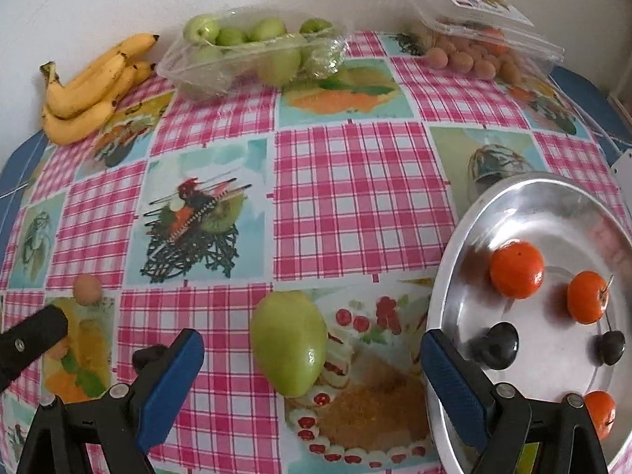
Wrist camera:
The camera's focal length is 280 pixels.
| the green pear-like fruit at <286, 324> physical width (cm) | 3.7 |
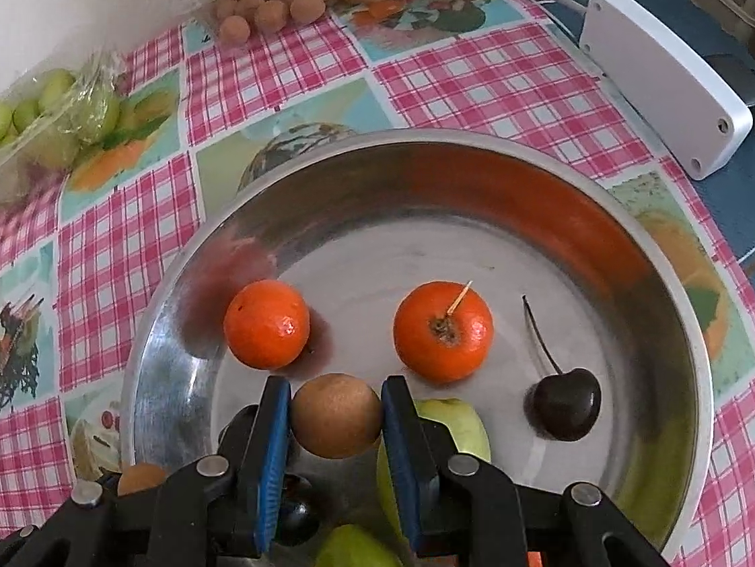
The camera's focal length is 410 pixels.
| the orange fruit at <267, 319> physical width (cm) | 3.4 |
